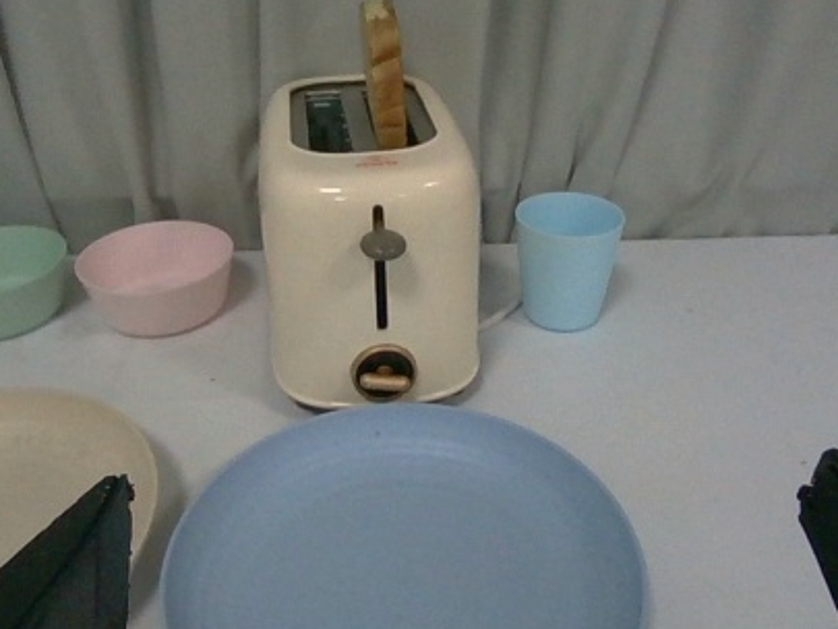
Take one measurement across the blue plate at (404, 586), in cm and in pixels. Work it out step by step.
Physical size ≈ 21.9 cm
Edges: (164, 593), (644, 593)
Apparent size = 644 - 164 = 480 px
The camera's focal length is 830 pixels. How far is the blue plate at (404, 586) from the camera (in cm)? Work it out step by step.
Distance from the camera = focal length * physical size / apparent size = 830 * 21.9 / 480 = 37.9 cm
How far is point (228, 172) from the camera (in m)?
0.66
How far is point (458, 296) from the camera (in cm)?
48.8
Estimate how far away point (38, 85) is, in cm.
62.6
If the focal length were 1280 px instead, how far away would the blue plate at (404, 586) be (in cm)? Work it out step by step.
Distance from the camera = focal length * physical size / apparent size = 1280 * 21.9 / 480 = 58.4 cm
